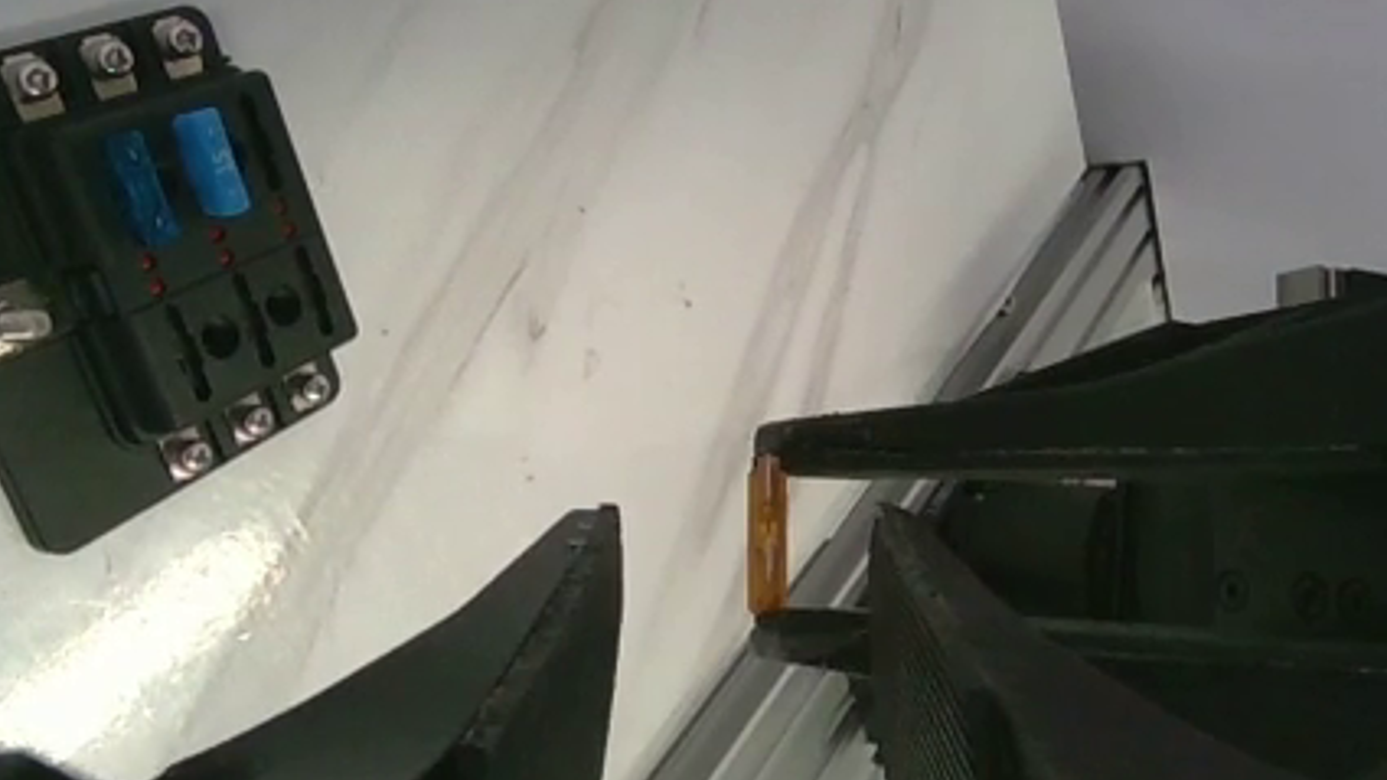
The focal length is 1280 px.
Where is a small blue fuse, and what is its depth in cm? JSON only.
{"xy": [203, 141], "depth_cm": 22.3}
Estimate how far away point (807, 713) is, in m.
0.450
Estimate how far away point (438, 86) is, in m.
0.306
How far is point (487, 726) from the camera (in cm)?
8.4
